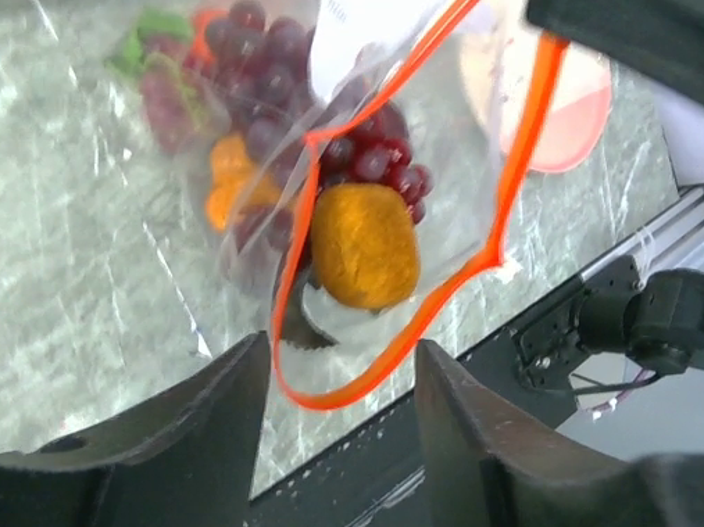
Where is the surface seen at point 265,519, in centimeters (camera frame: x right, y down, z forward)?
(-6.3, 18.7, 39.0)

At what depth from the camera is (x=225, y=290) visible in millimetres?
386

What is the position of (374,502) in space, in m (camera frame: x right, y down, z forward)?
(0.018, 0.195, 0.434)

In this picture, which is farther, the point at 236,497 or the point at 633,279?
the point at 633,279

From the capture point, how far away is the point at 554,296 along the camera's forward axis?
0.550 meters

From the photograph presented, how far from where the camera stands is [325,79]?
23.9 centimetres

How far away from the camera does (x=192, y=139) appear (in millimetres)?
378

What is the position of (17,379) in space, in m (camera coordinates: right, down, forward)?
(-0.199, 0.069, 0.323)

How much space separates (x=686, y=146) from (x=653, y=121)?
7.8cm

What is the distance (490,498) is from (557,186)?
1.790ft

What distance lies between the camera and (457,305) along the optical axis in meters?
0.489

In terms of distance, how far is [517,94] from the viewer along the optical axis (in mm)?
523

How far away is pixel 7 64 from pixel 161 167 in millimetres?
102

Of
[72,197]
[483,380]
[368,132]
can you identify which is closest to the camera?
[368,132]

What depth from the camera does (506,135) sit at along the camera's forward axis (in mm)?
514

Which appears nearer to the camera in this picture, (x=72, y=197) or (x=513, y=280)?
(x=72, y=197)

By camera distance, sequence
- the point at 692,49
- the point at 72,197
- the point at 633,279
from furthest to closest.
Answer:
the point at 633,279 > the point at 72,197 > the point at 692,49

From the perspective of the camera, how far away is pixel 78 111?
13.55 inches

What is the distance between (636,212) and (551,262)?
15.8 centimetres

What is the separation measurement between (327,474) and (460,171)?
0.286m

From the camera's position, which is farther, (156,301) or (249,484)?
(156,301)

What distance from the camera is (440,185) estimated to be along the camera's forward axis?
484 millimetres

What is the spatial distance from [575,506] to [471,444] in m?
0.033
